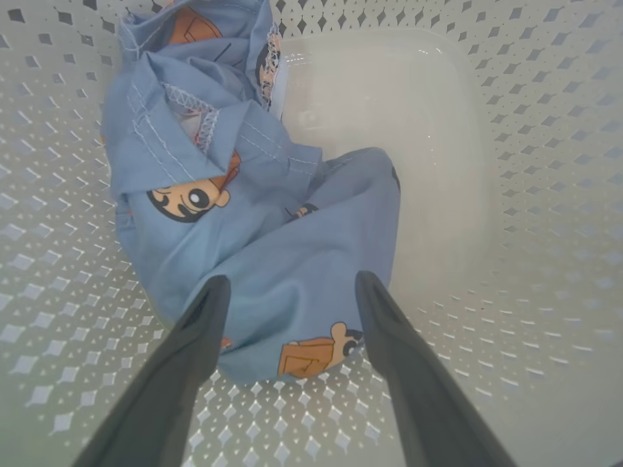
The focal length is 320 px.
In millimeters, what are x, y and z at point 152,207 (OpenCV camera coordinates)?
(-65, -10, 129)

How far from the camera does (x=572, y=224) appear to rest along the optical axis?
0.560 feet

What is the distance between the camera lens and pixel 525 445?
114mm

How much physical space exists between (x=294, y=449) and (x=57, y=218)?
0.458ft

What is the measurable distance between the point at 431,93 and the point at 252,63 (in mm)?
115

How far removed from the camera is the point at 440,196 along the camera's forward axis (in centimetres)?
20.9

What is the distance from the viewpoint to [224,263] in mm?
126

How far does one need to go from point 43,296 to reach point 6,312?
0.048 feet

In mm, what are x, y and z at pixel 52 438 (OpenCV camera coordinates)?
(-90, 72, 107)

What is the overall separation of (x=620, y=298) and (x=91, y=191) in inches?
9.72

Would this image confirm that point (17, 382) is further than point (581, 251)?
No

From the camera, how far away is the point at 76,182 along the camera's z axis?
14.2cm

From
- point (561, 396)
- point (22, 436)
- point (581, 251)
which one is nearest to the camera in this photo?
point (22, 436)

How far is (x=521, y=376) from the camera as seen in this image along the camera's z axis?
144 mm

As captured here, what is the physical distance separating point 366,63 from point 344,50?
0.64 inches

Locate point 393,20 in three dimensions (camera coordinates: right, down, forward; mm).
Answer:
(45, -116, 172)

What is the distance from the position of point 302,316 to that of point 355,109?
13.5 centimetres

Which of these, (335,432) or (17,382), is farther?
(335,432)

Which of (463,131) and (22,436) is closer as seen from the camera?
(22,436)

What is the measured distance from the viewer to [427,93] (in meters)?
0.20

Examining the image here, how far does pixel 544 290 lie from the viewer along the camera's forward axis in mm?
174

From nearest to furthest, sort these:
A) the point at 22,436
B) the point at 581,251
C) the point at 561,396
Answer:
the point at 22,436 < the point at 561,396 < the point at 581,251

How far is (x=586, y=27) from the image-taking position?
0.439ft
